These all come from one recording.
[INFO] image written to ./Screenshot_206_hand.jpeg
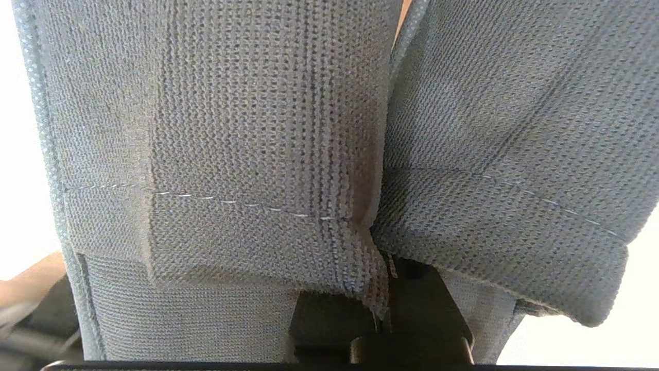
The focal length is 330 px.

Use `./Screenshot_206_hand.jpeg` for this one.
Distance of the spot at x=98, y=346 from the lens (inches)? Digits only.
4.3

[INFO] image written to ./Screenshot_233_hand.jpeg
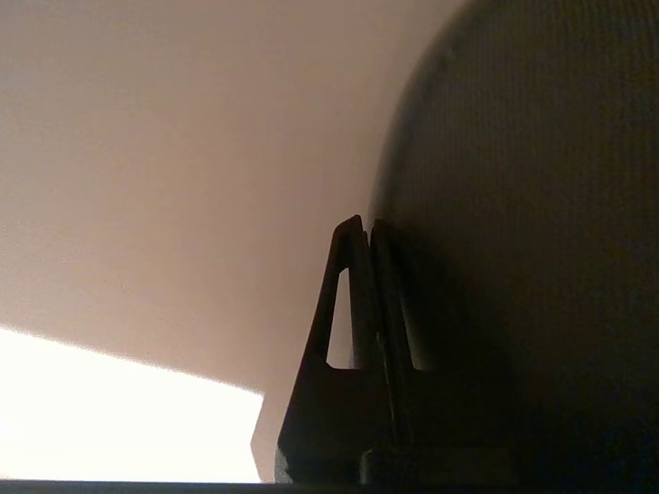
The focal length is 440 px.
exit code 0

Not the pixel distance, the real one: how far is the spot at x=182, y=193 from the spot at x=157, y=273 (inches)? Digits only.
1.0

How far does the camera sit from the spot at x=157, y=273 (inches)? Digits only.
5.0

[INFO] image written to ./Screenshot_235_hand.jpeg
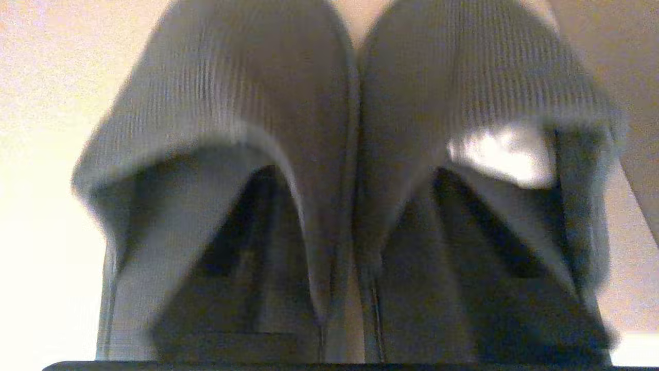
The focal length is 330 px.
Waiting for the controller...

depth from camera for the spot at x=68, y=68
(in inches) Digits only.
6.7

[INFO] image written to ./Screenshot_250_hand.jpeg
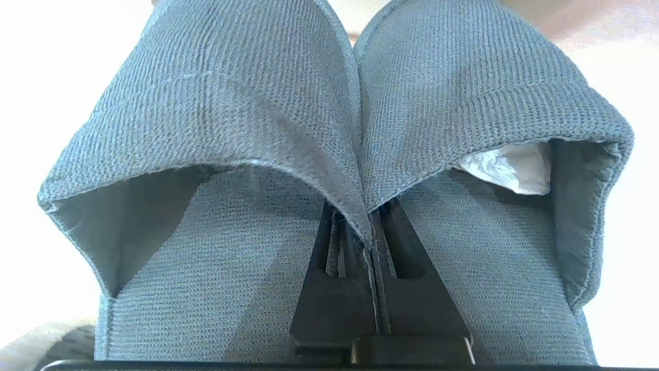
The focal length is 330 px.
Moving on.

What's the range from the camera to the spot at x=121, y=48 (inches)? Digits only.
18.8

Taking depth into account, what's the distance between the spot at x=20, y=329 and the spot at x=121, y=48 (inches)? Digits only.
18.6

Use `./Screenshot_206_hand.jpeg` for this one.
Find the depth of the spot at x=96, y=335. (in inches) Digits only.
4.3

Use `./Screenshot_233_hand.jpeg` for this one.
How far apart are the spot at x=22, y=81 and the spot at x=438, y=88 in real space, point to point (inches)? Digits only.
4.9

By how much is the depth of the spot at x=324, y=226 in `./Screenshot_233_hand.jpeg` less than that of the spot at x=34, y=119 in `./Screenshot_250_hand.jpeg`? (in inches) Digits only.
14.5

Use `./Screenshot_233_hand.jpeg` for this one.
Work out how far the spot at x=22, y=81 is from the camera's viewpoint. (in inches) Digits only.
5.3

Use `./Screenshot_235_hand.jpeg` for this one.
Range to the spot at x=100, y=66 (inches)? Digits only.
6.7

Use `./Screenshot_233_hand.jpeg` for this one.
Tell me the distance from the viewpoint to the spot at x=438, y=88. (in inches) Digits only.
4.7

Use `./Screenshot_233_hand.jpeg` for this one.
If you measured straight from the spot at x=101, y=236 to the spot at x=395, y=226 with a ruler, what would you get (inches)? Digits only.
3.4

